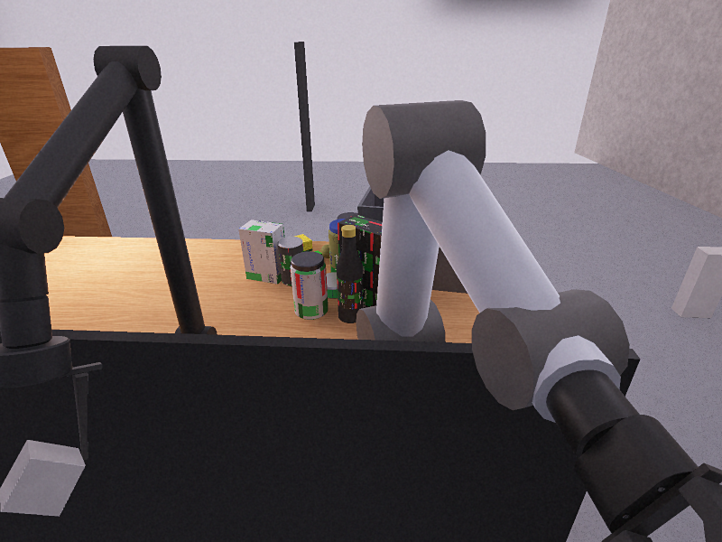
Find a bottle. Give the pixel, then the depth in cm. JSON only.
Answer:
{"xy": [349, 277], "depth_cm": 93.6}

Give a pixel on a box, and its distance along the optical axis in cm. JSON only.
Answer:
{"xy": [262, 250], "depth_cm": 111.6}

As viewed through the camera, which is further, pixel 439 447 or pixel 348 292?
pixel 348 292

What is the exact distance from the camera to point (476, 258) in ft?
1.510

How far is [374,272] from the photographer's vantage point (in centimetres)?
95.8

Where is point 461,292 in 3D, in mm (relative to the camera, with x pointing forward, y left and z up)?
(1108, -263, -55)

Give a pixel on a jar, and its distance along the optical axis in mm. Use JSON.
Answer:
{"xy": [309, 285], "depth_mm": 956}

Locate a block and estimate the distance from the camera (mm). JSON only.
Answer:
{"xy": [41, 479], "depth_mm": 421}

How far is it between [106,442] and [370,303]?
1.891 ft

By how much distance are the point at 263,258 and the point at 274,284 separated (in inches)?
3.07

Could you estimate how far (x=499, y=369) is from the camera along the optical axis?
1.494ft

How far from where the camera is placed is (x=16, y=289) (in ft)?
1.329

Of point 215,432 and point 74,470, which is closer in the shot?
point 74,470

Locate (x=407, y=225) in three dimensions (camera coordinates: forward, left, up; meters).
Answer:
(0.549, -0.060, 0.059)

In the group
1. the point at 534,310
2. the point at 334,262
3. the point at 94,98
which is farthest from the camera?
the point at 334,262

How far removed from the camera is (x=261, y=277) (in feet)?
3.809

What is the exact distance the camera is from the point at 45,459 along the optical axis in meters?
0.424

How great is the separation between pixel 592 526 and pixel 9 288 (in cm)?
176.1

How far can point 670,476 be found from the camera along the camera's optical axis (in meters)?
0.291

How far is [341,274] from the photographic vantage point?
93.8 cm

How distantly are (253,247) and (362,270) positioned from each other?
340mm
